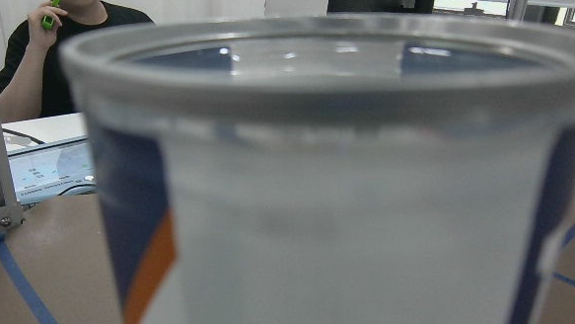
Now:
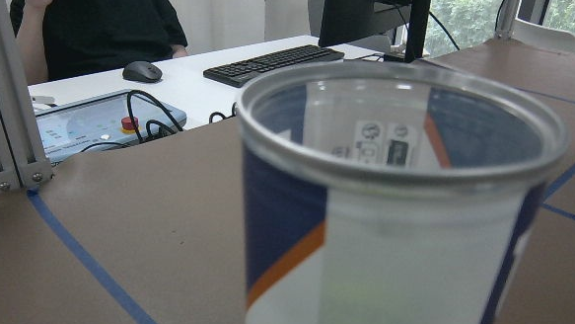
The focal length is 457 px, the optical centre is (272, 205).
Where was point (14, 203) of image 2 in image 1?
out of view
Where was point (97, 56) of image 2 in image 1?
hidden
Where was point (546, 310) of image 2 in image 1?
out of view
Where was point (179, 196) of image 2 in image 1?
hidden
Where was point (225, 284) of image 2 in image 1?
out of view
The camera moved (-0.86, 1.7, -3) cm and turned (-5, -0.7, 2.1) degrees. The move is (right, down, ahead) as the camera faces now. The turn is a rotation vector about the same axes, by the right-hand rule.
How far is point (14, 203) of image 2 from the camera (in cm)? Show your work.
Match in image 1: out of view, so can't triangulate
Depth ~ 46.2 cm
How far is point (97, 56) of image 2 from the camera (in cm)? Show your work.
Match in image 1: hidden, so can't triangulate
Depth ~ 125.3 cm
